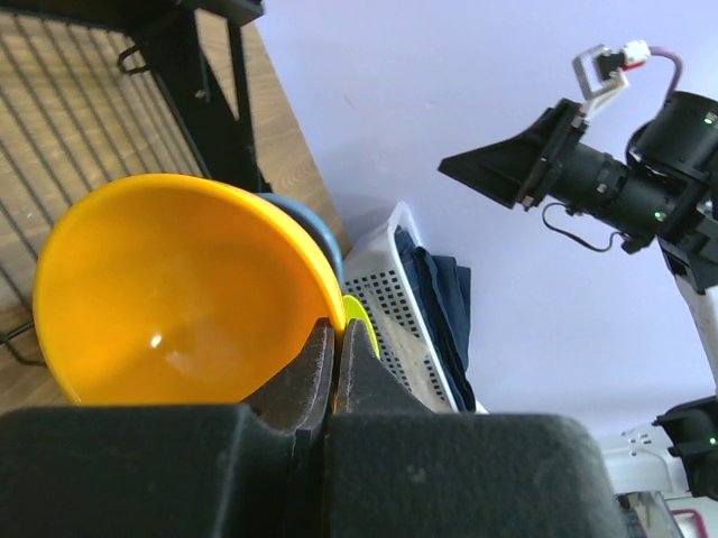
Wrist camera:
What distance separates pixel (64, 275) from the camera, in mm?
140
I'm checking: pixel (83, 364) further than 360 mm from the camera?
Nope.
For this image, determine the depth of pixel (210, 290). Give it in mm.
169
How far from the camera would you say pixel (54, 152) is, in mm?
260
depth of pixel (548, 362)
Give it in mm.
823
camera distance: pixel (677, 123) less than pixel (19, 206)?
Nope.
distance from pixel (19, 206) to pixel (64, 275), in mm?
130
